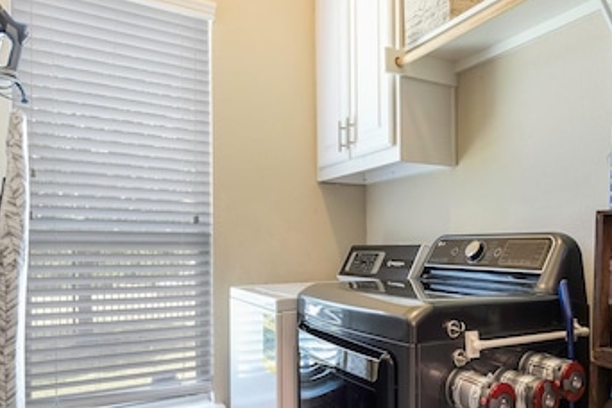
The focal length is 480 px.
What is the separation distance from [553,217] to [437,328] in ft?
2.53

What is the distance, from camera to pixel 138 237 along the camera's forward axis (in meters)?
2.24

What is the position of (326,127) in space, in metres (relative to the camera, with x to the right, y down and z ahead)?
(0.12, -0.36, 2.45)

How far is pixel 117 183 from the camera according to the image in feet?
7.30

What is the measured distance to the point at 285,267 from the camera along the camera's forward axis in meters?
2.46

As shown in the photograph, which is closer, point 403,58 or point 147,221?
point 403,58

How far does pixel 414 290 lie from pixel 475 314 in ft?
1.15

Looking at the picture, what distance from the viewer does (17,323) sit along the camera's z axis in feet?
5.08

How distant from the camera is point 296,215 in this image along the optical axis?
2507mm

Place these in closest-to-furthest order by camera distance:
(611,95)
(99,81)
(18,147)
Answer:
(611,95) → (18,147) → (99,81)

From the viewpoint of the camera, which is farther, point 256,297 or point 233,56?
point 233,56

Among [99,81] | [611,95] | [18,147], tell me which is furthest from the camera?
[99,81]

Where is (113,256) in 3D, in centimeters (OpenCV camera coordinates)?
(-82, 25, 219)

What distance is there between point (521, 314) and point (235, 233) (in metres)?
1.53

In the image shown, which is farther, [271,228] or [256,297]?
[271,228]

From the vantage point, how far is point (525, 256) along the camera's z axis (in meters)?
1.37

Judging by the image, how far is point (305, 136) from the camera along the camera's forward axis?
257 centimetres

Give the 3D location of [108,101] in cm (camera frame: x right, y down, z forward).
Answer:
(-82, -42, 226)

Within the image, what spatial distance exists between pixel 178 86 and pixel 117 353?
1228mm

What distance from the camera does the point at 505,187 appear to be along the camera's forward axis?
172cm

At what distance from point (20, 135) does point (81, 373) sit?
1.00 metres

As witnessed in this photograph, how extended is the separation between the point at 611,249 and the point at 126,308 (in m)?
1.91

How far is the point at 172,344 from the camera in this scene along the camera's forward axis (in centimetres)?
223
